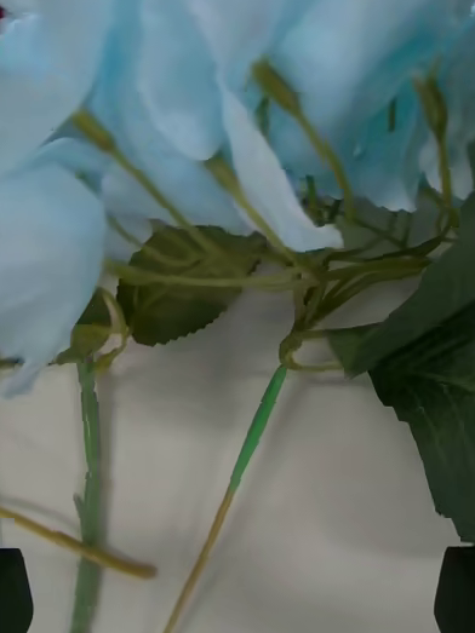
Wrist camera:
The spot at (91,614) lies at roughly 177 mm from the camera.
The spot at (269,450) is at a depth of 160 mm.
The camera is separated from the spot at (160,469) by 166 mm.
The camera is separated from the spot at (215,320) by 156 mm.
The estimated depth of the spot at (141,613) from the camera is 174 mm.
The depth at the spot at (373,577) is 160 mm.
